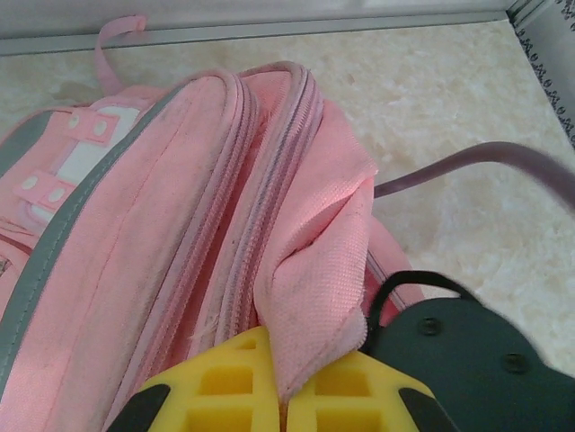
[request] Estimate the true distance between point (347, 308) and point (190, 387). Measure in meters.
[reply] 0.033 m
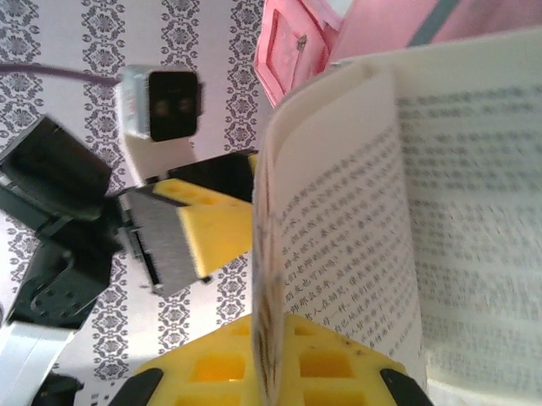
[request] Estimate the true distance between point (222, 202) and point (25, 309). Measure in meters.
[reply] 0.210 m
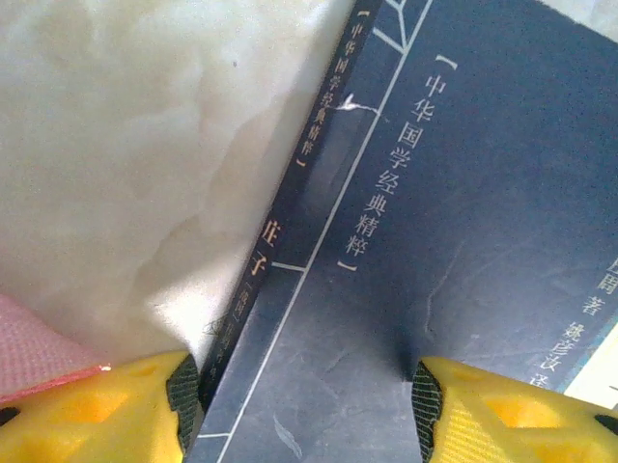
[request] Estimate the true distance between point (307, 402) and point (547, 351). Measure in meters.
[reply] 0.085 m
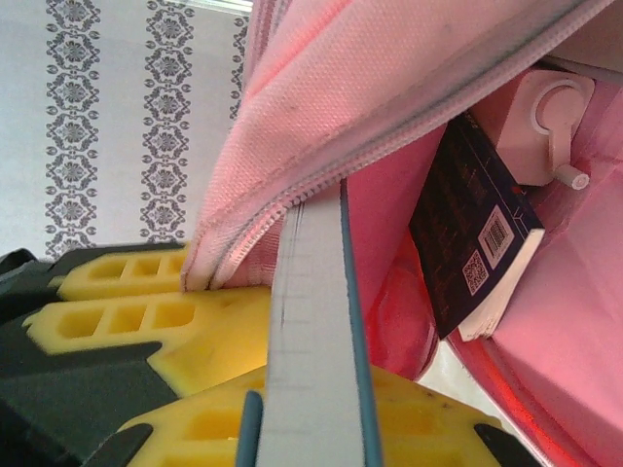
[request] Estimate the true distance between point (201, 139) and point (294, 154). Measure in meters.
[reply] 0.585 m
